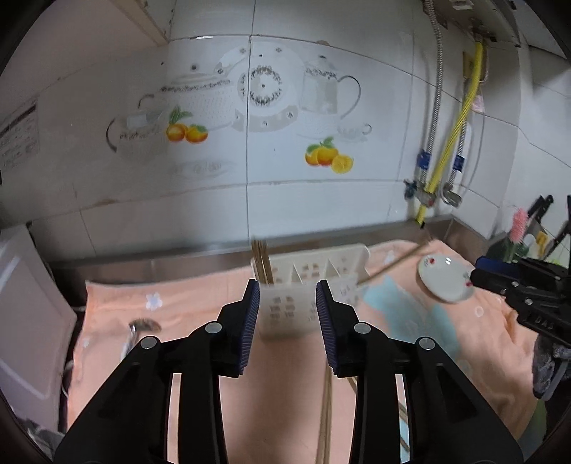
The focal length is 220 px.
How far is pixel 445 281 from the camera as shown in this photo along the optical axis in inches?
18.62

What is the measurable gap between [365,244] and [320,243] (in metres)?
0.12

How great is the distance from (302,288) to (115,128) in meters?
0.38

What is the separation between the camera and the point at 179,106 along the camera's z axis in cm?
25.7

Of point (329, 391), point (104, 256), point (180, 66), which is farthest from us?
point (104, 256)

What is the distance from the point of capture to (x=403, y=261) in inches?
21.01

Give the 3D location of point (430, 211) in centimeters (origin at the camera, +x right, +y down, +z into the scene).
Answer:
(42.0, -5.6, 54.7)

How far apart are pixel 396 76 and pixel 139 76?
0.46m

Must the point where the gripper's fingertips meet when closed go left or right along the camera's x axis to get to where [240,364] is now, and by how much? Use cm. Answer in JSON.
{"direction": "left", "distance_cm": 1.7}

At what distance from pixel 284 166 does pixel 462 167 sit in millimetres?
465

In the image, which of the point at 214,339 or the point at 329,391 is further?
the point at 329,391

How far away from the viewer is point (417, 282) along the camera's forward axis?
0.48 m

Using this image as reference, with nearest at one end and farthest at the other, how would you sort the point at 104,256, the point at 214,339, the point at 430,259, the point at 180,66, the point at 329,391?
the point at 214,339, the point at 180,66, the point at 329,391, the point at 104,256, the point at 430,259

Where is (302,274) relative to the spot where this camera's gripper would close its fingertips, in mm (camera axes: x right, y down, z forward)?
(25, 39, 232)

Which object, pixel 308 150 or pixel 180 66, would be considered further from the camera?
pixel 308 150

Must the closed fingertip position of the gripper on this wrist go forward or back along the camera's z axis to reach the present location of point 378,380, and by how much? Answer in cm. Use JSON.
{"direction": "back", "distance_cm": 7.9}

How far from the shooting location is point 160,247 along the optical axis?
0.36 metres

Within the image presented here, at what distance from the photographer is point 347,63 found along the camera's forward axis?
0.29 m

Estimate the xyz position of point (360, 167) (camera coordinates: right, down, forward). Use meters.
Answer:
(0.146, -0.124, 0.407)

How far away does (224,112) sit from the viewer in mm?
286

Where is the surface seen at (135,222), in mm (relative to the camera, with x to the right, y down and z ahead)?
(-272, -15, 324)

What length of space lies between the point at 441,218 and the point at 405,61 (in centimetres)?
46.7

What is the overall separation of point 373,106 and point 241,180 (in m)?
0.28

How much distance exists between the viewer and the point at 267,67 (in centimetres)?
26.5

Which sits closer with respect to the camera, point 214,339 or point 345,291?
point 214,339

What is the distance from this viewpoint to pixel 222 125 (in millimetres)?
295

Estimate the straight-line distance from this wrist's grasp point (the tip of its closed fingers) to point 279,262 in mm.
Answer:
208
